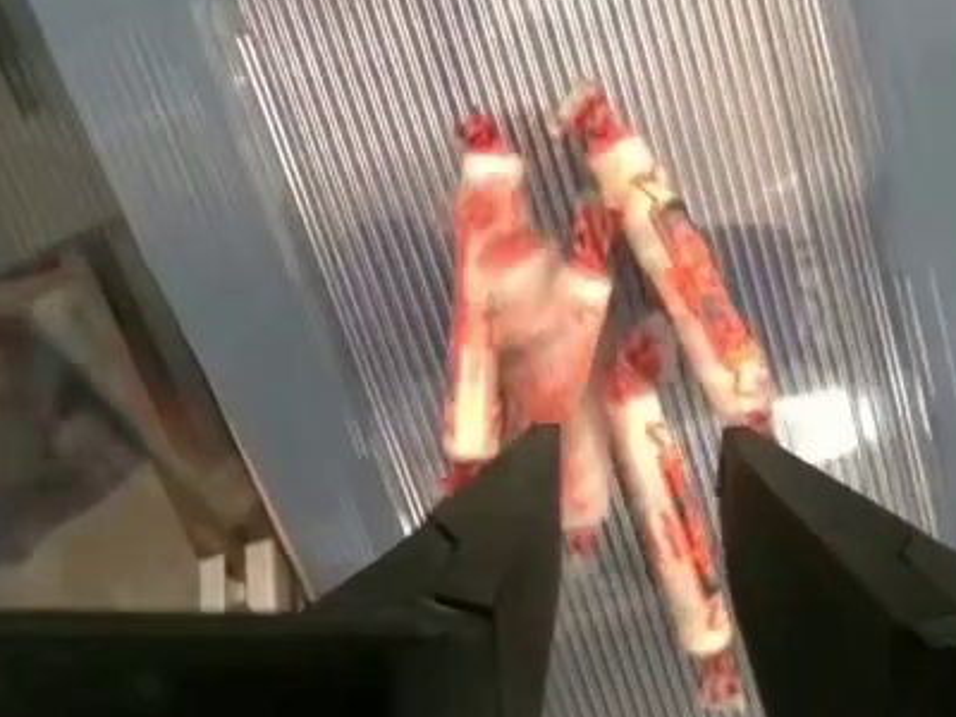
> Tell me how much farther the gripper must advance to line up with the candy stick located at (672,254).
A) 2.2 inches B) 1.3 inches
A
> Gripper needs to face the candy stick located at (672,254). What's the shift across and up/down?
right 0.4 inches, then up 0.5 inches
